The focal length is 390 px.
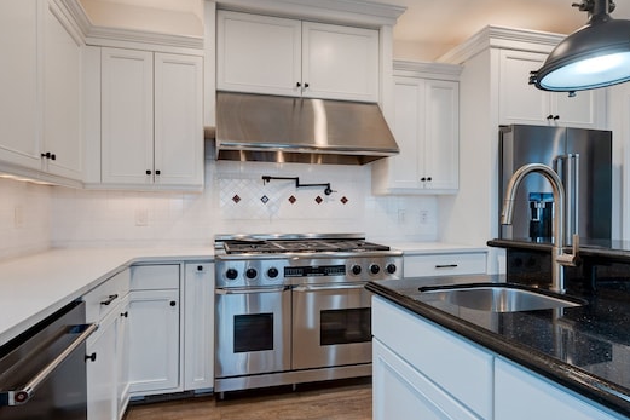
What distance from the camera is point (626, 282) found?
1.19 m

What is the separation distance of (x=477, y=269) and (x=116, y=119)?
2.80 m

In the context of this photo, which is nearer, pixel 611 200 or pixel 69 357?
pixel 69 357

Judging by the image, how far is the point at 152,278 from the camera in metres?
2.37

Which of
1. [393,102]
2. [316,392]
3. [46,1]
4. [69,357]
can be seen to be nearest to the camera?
[69,357]

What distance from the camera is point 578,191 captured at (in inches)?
114

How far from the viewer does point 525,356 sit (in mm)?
736

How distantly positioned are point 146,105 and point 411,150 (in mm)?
2037

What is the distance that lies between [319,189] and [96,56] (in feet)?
6.01

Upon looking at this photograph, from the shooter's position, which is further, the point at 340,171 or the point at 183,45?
the point at 340,171

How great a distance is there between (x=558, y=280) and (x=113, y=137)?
2637mm

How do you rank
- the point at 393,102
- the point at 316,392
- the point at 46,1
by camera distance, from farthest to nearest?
the point at 393,102 > the point at 316,392 > the point at 46,1

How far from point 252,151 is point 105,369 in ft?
5.59

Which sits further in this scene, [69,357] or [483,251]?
[483,251]

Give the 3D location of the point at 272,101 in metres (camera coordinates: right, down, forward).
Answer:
(-0.30, -0.78, 2.80)

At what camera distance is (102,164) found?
102 inches

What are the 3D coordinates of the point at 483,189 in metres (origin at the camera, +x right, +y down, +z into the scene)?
(1.30, -0.16, 3.00)

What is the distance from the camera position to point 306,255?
2.55 metres

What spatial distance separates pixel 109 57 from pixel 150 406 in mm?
2258

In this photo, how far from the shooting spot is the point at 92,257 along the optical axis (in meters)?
2.33

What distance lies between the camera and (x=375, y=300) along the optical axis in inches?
56.2

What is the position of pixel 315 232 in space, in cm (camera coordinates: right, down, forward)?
(0, 19, 321)

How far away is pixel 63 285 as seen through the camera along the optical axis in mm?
1494
